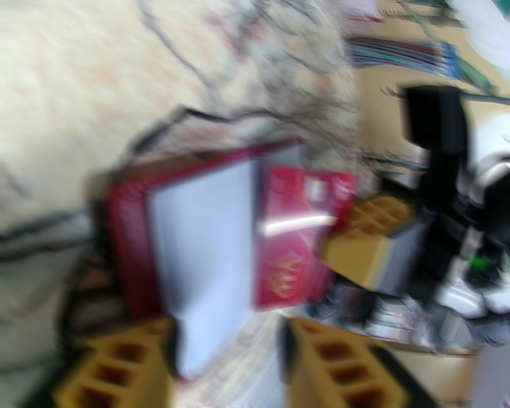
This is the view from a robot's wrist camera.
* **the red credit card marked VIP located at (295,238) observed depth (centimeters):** 14
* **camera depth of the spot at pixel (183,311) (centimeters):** 9
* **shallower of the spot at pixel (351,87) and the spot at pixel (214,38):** spot at pixel (214,38)
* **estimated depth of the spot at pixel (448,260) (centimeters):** 12
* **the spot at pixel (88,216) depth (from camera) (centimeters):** 7
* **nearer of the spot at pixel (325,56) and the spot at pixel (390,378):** spot at pixel (390,378)
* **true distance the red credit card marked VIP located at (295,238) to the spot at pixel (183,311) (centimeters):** 7
